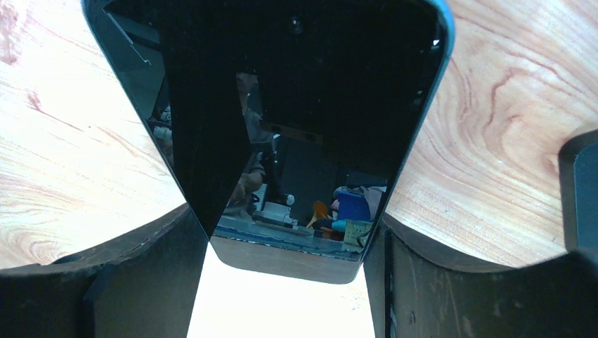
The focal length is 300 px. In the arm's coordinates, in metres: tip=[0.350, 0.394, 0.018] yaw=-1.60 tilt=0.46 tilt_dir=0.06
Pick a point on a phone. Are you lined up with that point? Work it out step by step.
Phone: at (277, 123)
Where the gripper would land: (283, 203)
Error right in the picture ~ 0.003 m
Error up in the picture ~ 0.052 m
Picture right, in the arm's axes = (cos(yaw), sin(yaw)) = (cos(-1.60), sin(-1.60)) = (-0.029, -1.000)
Picture up, in the arm's axes = (-sin(yaw), cos(yaw)) = (1.000, -0.029)
Move = error right * picture right + error up * picture up = 0.003 * (-0.029, -1.000) + 0.052 * (1.000, -0.029) = (0.052, -0.005) m
Target = tip + move = (0.350, 0.394) + (0.052, -0.005) = (0.402, 0.389) m
Length of the move = sqrt(0.052**2 + (-0.005)**2) = 0.052 m
Lined up (within 0.02 m)? 0.052 >= 0.02, so no
